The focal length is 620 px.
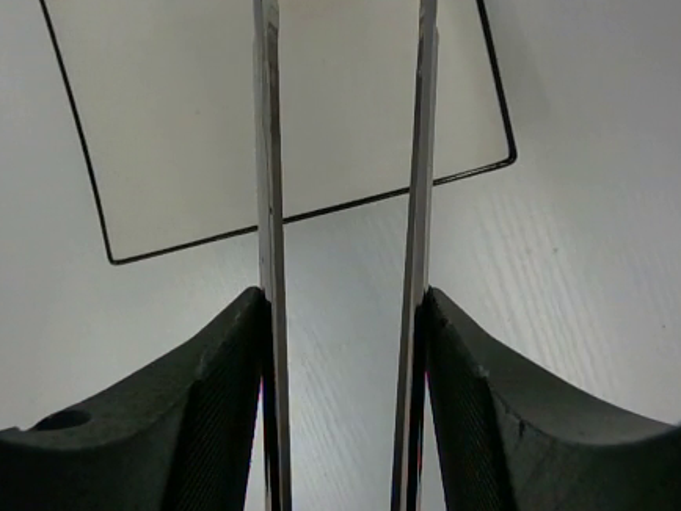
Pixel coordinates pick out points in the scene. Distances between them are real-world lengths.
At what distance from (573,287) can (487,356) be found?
9.08 inches

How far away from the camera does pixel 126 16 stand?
314 millimetres

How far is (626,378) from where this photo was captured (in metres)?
0.31

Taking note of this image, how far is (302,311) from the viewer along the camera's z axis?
0.33m

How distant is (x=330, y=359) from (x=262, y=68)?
0.16 meters

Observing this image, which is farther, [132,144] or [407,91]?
[132,144]

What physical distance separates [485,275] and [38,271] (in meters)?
0.25

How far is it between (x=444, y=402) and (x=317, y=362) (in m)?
0.23

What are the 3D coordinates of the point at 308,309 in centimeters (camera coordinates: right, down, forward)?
(-1.7, 2.9, 33.4)

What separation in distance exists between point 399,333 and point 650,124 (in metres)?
0.16

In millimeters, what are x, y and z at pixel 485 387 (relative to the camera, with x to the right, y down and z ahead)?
(20, 18, 87)

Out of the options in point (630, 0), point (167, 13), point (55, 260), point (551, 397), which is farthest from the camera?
point (55, 260)

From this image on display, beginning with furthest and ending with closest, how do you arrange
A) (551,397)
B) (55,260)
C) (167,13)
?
(55,260) → (167,13) → (551,397)

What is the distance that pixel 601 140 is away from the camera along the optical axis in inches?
11.60

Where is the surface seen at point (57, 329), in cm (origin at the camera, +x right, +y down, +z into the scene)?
(-16.5, 4.3, 36.0)

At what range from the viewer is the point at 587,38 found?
0.29m

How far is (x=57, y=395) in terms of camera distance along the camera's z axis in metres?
0.37

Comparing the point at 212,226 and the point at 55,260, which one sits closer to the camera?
the point at 212,226

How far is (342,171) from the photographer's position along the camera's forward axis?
313 millimetres

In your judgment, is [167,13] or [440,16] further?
[167,13]

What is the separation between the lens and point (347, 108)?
0.30m

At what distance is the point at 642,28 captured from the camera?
11.11 inches
